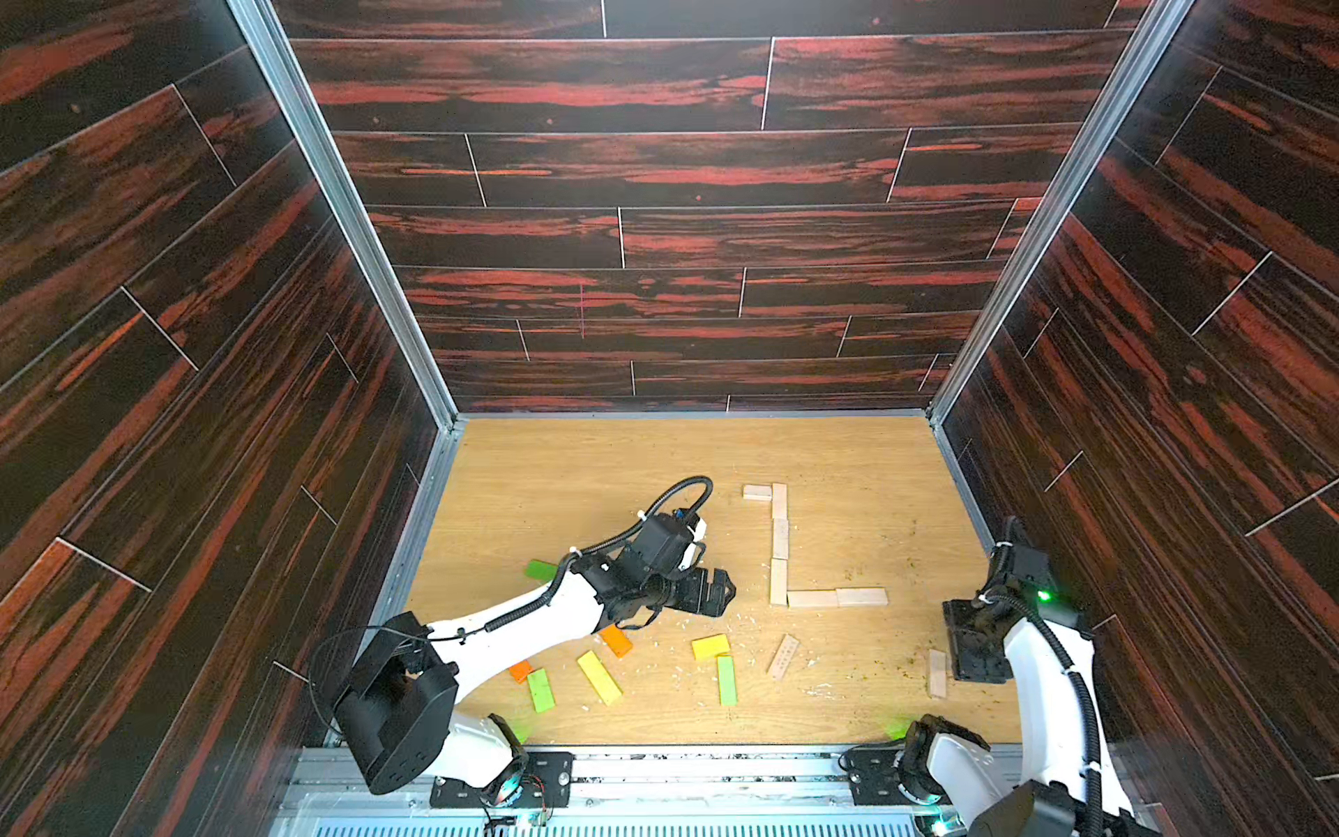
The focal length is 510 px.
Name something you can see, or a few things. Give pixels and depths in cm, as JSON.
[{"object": "natural wood block diagonal", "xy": [810, 598], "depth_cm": 91.5}, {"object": "natural wood block printed", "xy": [784, 656], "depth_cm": 85.2}, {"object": "natural wood block body", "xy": [779, 566], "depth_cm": 96.0}, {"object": "natural wood block neck", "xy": [780, 531], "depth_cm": 100.6}, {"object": "short yellow block", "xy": [713, 646], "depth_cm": 86.6}, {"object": "yellow block", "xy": [593, 668], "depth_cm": 84.4}]
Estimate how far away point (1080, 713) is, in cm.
44.9
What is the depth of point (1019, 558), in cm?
62.4
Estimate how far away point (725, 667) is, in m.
0.846
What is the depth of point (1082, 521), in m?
0.810
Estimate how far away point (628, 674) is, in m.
0.848
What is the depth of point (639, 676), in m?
0.845
